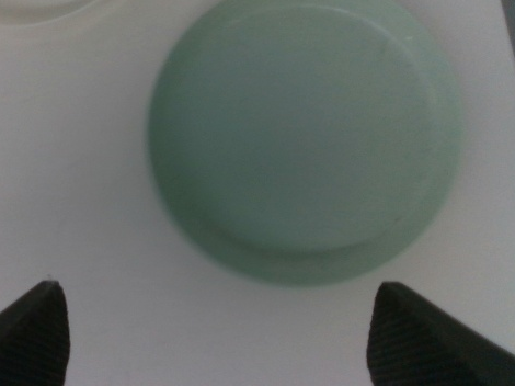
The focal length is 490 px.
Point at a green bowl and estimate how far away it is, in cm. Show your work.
Position in the image: (305, 128)
Edge pixels: (148, 137), (460, 137)
Span in the image = 460 - 148 = 312 px
True span ~ 18.3 cm
Depth = focal length * true span / span in the image = 490 * 18.3 / 312 = 28.7 cm
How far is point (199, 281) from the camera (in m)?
0.29
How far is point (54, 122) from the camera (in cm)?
31.8
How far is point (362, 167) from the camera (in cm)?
29.2
